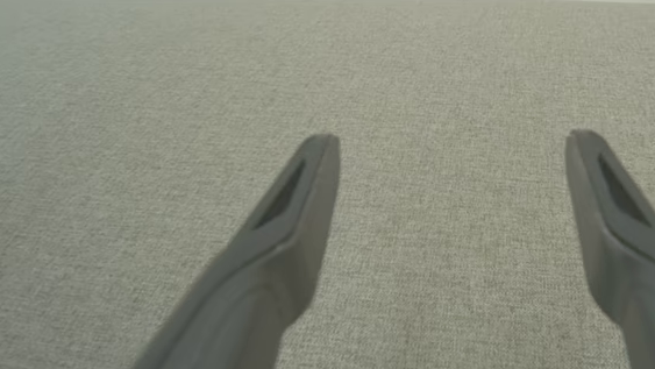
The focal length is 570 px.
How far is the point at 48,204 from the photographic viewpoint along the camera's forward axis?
0.997 feet

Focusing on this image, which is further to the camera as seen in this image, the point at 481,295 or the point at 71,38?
the point at 71,38

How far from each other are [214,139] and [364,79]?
9.3 centimetres

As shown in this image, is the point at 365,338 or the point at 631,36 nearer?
the point at 365,338

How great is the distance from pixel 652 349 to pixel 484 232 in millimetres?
173

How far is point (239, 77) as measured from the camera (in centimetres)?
37.4

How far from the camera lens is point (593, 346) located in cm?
19.1

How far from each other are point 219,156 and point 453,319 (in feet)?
0.50

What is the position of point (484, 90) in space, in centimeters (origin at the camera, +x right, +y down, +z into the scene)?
(8.9, -5.4, 31.9)

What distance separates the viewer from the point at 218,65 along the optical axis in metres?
0.39

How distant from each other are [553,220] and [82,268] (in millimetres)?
198

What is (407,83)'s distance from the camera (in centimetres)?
33.8

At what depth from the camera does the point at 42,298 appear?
0.26m

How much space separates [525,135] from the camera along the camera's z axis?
0.923 feet

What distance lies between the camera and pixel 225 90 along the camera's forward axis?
0.36m

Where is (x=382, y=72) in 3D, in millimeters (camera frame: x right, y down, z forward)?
(33, -69, 352)

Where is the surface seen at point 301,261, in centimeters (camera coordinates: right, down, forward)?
(-0.4, 1.2, 9.3)

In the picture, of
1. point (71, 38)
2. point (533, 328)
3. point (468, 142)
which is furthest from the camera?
point (71, 38)

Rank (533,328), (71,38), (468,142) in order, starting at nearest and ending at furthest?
(533,328) → (468,142) → (71,38)

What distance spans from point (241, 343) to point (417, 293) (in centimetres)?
15.5

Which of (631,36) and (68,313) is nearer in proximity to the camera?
(68,313)

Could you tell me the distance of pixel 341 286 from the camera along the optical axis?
0.763ft

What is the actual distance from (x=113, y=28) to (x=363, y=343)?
1.177ft
